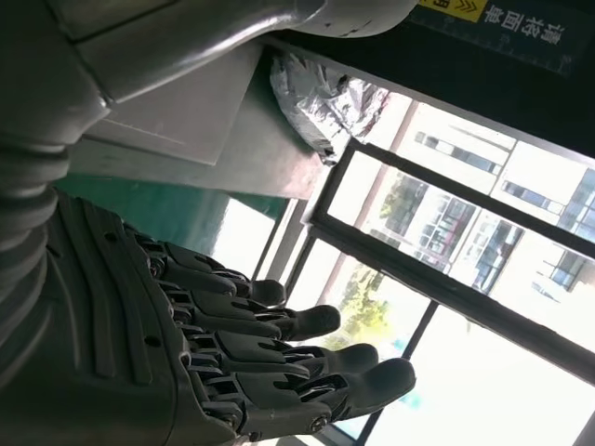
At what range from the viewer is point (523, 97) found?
32.4 centimetres

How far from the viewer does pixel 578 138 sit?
1.009 feet

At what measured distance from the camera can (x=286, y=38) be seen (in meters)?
0.413

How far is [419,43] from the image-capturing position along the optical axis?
14.14 inches

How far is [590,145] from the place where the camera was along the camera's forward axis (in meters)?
0.304

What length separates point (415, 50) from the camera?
36.1cm

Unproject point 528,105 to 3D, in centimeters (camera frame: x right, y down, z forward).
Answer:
(19.4, -9.9, 32.3)

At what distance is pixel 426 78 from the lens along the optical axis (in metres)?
0.360

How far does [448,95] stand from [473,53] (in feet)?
0.131

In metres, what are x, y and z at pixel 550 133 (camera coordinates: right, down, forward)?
(0.210, -0.074, 0.316)

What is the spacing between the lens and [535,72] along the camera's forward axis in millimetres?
321

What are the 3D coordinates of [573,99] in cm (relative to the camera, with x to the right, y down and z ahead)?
(22.5, -10.1, 30.9)

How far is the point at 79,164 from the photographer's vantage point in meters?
0.392
